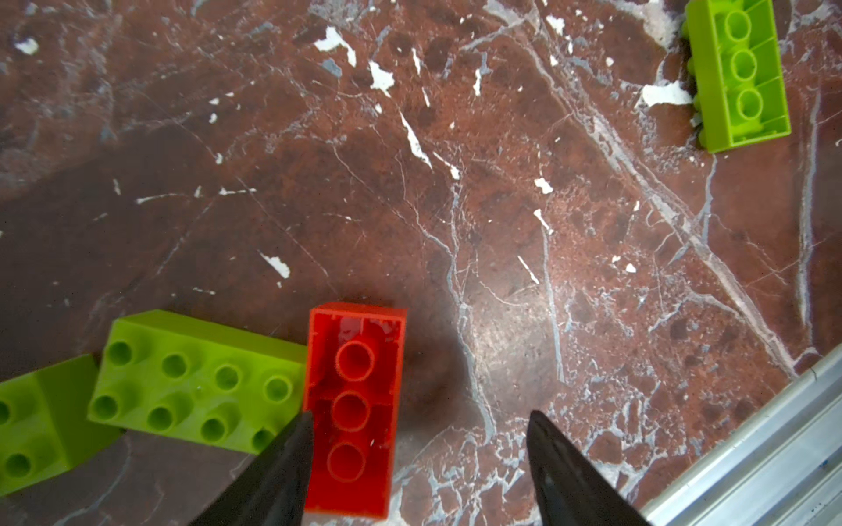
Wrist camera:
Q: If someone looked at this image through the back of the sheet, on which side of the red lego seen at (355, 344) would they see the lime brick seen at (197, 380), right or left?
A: right
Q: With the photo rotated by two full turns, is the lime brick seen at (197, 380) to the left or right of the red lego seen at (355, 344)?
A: left
